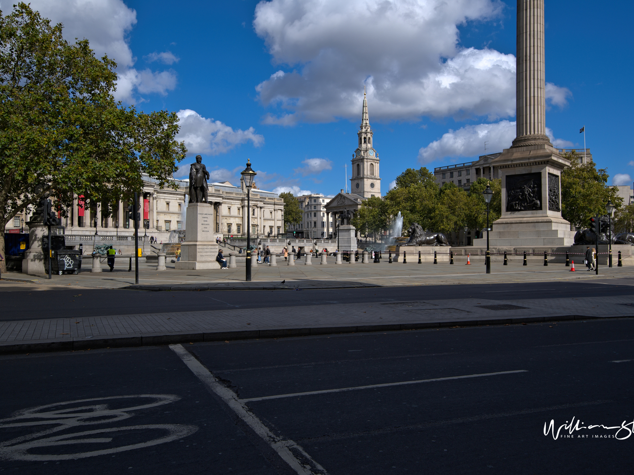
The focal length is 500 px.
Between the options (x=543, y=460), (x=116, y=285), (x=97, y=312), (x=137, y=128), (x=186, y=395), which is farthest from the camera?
(x=137, y=128)

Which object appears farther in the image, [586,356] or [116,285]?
[116,285]

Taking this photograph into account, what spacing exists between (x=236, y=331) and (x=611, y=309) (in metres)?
9.36

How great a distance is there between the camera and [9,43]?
27.7 meters

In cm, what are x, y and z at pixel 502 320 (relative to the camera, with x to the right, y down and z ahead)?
(394, 176, 1053)

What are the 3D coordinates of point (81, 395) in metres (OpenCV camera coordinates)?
(-2.57, 1.73, 5.49)

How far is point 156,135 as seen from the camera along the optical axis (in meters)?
30.6

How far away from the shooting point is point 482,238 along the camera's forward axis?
144ft

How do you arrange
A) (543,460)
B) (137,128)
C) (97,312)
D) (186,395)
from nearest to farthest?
(543,460) < (186,395) < (97,312) < (137,128)

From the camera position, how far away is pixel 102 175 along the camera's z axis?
26569mm

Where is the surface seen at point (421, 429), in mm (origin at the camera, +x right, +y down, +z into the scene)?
(924, 1697, 4376)

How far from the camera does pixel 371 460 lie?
3.80 meters

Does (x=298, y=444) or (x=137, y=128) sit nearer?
(x=298, y=444)

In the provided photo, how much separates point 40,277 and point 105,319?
17.6m

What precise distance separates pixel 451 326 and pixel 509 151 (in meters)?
31.0

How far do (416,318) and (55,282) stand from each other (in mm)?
17967

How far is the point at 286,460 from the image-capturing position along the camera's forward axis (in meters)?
3.77

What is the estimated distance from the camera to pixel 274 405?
16.7 feet

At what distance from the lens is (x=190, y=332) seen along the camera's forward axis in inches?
348

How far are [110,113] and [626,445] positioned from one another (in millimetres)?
27929

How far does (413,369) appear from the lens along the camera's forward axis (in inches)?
258

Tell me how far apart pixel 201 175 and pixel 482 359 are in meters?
25.4

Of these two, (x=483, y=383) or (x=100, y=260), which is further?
(x=100, y=260)
